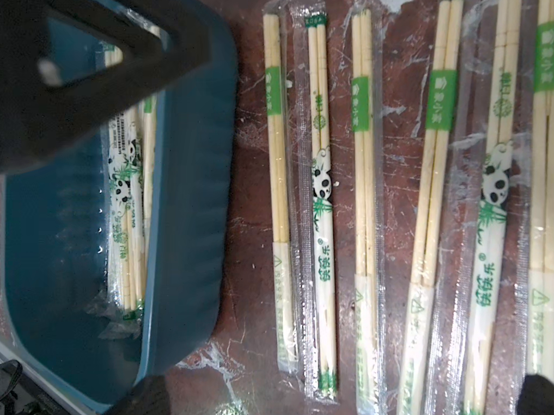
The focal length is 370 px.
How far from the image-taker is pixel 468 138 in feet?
0.53

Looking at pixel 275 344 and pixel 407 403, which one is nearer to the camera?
pixel 407 403

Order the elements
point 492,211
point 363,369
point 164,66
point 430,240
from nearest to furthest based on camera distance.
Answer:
point 164,66, point 492,211, point 430,240, point 363,369

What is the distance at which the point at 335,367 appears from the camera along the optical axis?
0.704 ft

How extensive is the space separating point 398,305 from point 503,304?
0.169 feet

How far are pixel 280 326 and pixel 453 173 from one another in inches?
5.30

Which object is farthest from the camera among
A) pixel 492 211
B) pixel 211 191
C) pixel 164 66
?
pixel 211 191

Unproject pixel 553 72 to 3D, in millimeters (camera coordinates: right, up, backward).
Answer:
(115, 52, -132)

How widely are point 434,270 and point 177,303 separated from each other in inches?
5.50

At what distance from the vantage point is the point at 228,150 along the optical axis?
0.777ft

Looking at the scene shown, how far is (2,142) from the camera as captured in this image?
3.49 inches

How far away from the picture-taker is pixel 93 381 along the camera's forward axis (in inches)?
9.82

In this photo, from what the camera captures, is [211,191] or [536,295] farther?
[211,191]

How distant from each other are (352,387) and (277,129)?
14.6 cm

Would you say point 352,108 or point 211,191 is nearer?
point 352,108

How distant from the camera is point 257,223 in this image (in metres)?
0.24

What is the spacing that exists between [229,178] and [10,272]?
0.568 feet

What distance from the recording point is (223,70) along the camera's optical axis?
218 mm

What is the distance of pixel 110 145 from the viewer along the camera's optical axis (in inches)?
11.88

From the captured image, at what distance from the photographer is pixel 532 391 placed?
3.23 inches

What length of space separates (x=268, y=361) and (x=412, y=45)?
19.8 centimetres

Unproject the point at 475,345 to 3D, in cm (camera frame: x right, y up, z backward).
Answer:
(9.3, -6.0, -16.2)

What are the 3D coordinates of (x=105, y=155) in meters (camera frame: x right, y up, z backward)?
(-0.133, 0.041, -0.322)
